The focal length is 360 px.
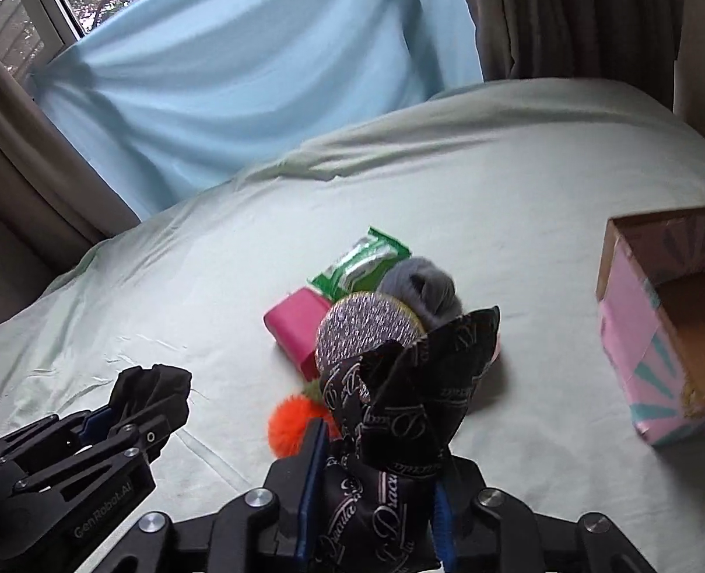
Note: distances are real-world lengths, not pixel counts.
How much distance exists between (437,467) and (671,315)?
1.086 ft

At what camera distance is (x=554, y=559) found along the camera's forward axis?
51 millimetres

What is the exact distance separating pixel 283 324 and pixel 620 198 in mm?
462

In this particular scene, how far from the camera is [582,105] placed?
0.513 m

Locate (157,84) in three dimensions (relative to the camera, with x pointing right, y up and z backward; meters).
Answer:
(-0.568, 0.617, -0.816)

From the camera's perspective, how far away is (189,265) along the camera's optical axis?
627 millimetres

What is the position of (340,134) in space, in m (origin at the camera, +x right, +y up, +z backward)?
(-0.025, 0.297, -0.654)

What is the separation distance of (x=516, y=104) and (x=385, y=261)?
434 mm

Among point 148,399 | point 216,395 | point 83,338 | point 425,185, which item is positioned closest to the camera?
point 148,399

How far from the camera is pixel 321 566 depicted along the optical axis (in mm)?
79

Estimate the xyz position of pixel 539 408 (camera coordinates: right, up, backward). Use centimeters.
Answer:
(16.0, -9.9, -26.2)

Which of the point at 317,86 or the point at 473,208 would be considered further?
the point at 317,86

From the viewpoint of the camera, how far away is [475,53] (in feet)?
2.524

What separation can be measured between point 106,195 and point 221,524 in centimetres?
124.5

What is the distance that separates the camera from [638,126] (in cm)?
45.3

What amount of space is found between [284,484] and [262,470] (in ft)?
0.914

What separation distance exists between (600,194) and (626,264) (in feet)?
0.787

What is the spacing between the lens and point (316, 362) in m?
0.328

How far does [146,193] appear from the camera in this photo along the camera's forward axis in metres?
1.072

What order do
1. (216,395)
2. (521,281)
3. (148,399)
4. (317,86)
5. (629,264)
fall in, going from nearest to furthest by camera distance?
(148,399)
(629,264)
(521,281)
(216,395)
(317,86)

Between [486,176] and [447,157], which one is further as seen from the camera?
[447,157]

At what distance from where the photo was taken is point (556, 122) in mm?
525

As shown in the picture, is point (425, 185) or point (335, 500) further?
point (425, 185)
